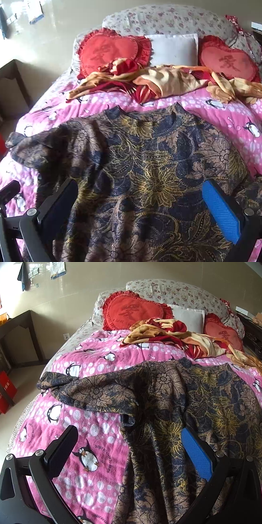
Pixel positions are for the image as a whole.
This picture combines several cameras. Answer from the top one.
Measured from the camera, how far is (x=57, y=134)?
1.029ft

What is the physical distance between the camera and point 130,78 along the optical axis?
43.0 centimetres

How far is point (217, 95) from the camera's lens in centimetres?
37.4

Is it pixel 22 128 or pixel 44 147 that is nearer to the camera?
pixel 44 147

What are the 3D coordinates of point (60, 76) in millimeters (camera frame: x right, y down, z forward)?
(-487, -378, 893)

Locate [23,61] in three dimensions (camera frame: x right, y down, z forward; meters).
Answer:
(-1.196, -0.778, 1.179)

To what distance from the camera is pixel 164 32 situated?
2.363ft

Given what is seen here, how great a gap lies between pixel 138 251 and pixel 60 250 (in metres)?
0.139

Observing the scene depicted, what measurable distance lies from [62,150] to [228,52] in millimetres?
957

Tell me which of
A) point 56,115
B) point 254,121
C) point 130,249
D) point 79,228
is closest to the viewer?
point 130,249

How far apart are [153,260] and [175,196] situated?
0.394 ft

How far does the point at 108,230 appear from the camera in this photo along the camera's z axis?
0.209 meters

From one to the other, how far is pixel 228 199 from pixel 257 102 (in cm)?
55.3

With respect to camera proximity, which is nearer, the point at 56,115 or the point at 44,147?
the point at 44,147

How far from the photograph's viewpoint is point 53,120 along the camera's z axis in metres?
0.397

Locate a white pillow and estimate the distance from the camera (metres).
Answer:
(174, 48), 0.664 metres

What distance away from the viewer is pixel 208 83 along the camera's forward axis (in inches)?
16.15

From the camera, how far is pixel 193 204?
0.213 metres
